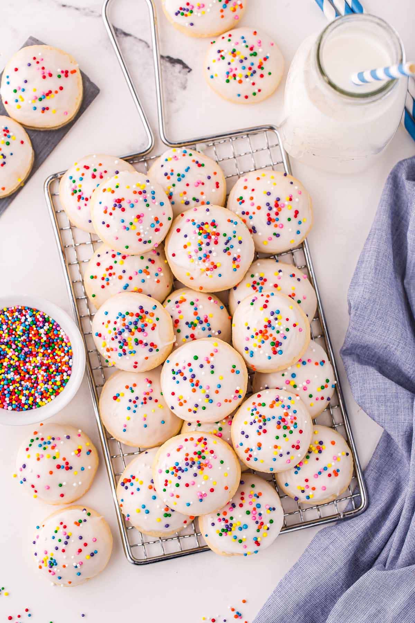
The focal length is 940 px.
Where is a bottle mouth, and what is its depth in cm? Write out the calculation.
Location: (380, 33)
Edge pixels: (360, 13), (362, 99)
Span in the image = sqrt((362 - 360)^2 + (99 - 13)^2) = 86 px
Real span: about 5.3 cm
Depth = focal length * real span / span in the image = 940 * 5.3 / 86 = 57.9 cm
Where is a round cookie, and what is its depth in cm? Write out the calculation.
Location: (209, 249)
Edge pixels: (172, 225), (246, 271)
Span in the image = sqrt((246 - 172)^2 + (271 - 225)^2) = 87 px
Real span: about 5.7 cm
Depth = focal length * real span / span in the image = 940 * 5.7 / 87 = 61.6 cm
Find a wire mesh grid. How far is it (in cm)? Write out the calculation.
Location: (98, 372)
Edge pixels: (154, 157), (206, 547)
Span in the image = sqrt((206 - 154)^2 + (547 - 157)^2) = 393 px
Real span: about 27.5 cm
Depth = focal length * real span / span in the image = 940 * 27.5 / 393 = 65.8 cm
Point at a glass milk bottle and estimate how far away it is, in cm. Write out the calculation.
Location: (340, 102)
Edge pixels: (322, 168), (365, 14)
Span in the image = sqrt((365 - 322)^2 + (168 - 14)^2) = 160 px
Real span: about 9.9 cm
Depth = focal length * real span / span in the image = 940 * 9.9 / 160 = 58.2 cm
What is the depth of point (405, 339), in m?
0.638
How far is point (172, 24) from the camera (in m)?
0.661
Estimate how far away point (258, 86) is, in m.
0.652
